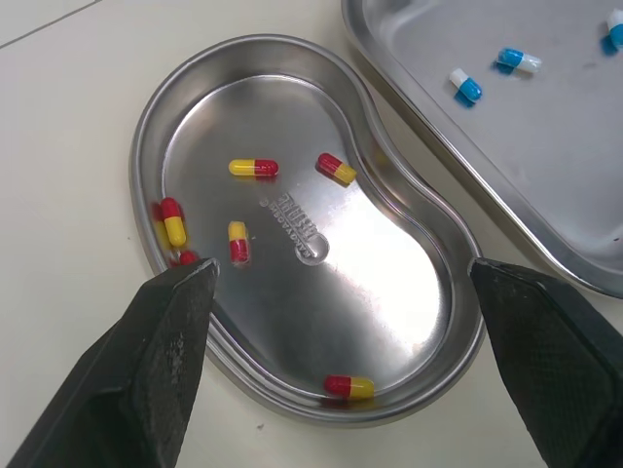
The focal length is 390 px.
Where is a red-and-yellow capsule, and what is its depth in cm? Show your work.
Pixel: (329, 165)
Endpoints: (318, 158), (354, 178)
Apparent span = sqrt((354 - 318)^2 + (178 - 158)^2) = 41 px
Real span ≈ 2.0 cm
Distance = focal length * real span / apparent span = 390 * 2.0 / 41 = 19.0 cm
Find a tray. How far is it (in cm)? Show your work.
Pixel: (353, 287)
Endpoints: (177, 70), (422, 406)
Apparent span = sqrt((422 - 177)^2 + (406 - 70)^2) = 416 px
Real span ≈ 17.5 cm
Distance = focal length * real span / apparent span = 390 * 17.5 / 416 = 16.4 cm
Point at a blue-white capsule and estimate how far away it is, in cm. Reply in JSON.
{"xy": [468, 87], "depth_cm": 19.6}
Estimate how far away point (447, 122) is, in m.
0.168
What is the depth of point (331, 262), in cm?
17.5
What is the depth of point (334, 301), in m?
0.171
